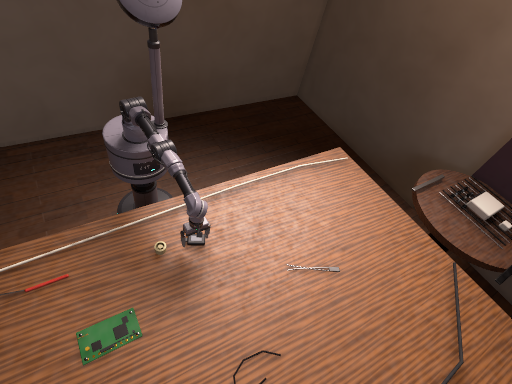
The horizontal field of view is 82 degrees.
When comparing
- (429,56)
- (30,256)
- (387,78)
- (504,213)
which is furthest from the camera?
(387,78)

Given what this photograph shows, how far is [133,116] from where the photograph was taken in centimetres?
142.5

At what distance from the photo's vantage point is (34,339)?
1133 mm

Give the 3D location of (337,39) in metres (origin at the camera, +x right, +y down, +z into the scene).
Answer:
(0.903, -1.690, 3.279)

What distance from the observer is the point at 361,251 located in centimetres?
168.3

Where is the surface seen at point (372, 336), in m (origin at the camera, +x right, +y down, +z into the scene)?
(0.544, 0.675, 1.382)

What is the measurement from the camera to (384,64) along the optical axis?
2896 mm

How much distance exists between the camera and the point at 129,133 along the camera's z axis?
1.549m

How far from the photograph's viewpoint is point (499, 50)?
2.125 m

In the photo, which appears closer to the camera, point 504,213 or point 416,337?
point 416,337

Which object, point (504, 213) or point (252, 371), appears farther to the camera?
point (504, 213)

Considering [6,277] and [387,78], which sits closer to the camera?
[6,277]

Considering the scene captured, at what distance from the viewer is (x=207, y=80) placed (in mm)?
3200

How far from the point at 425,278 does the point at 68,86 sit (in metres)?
3.031

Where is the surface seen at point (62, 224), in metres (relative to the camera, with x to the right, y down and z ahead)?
(-1.473, 0.247, 2.253)

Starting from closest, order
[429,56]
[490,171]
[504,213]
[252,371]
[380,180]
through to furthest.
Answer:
[252,371]
[504,213]
[490,171]
[429,56]
[380,180]

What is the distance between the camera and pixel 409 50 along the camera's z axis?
265.6 cm

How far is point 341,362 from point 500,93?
224.7 cm

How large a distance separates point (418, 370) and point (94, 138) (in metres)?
3.078

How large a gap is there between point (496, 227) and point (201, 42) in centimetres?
286.3

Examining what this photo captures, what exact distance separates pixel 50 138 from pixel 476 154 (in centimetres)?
377.0

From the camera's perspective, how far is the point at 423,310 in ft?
4.976

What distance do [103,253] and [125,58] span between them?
1.945 metres
